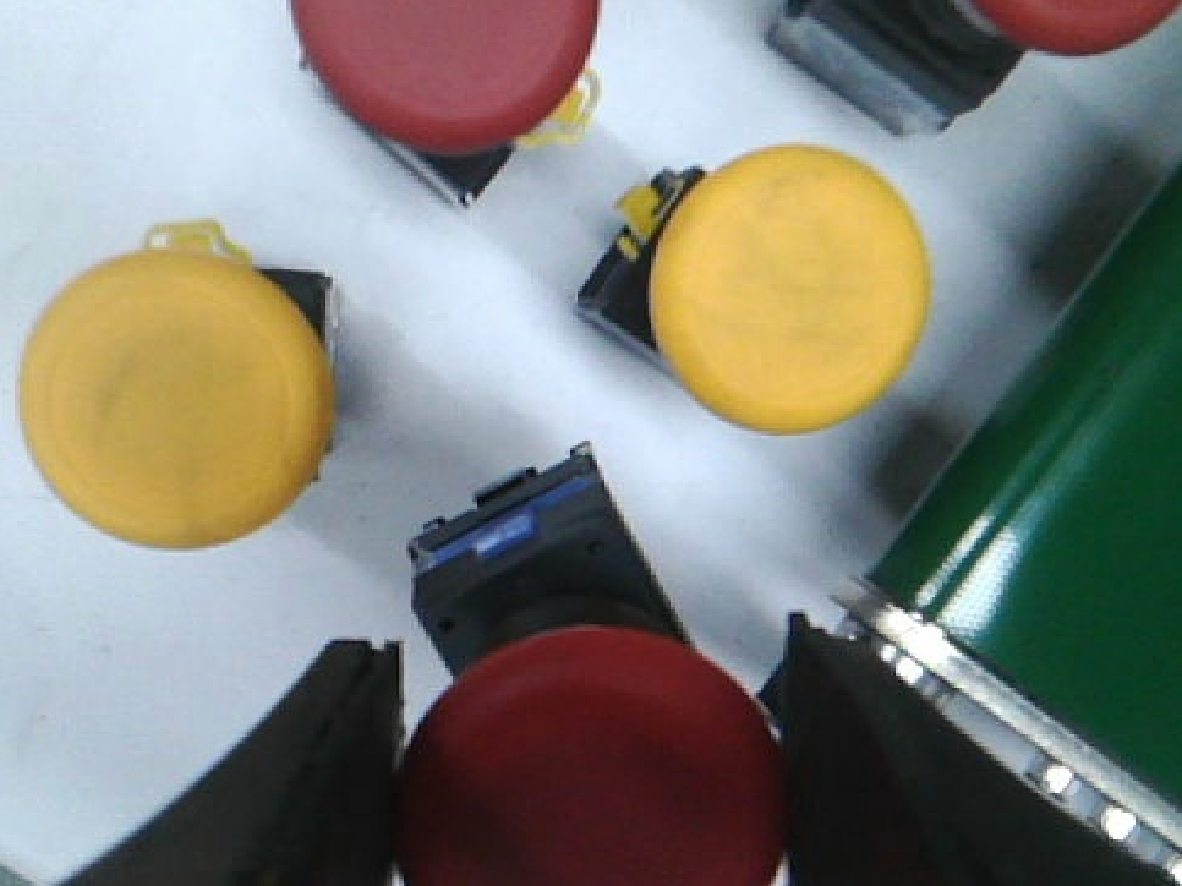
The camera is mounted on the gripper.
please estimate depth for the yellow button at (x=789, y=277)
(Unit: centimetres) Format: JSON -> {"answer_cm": 16.0}
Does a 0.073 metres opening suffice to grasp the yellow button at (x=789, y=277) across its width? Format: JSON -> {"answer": true}
